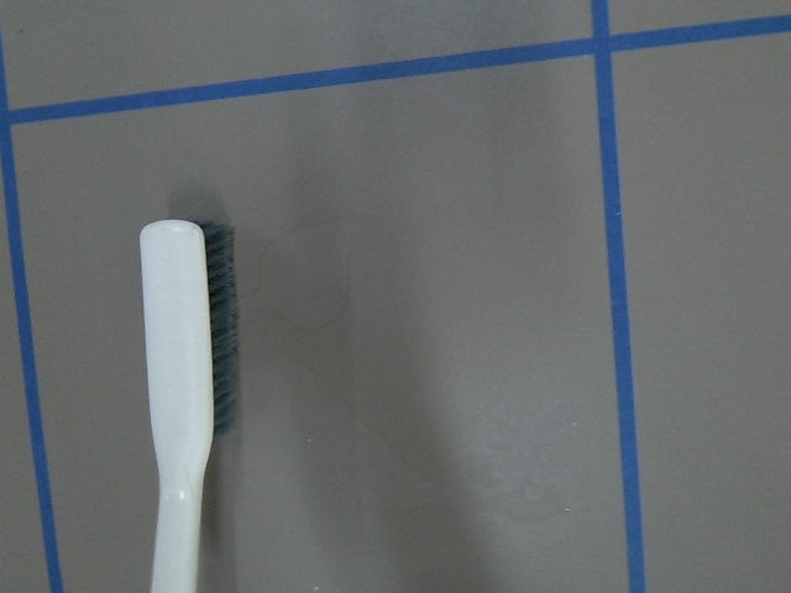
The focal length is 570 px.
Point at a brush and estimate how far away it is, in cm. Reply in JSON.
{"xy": [186, 256], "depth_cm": 32.7}
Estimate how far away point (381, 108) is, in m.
0.325
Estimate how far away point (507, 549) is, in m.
0.345
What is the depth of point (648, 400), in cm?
32.7
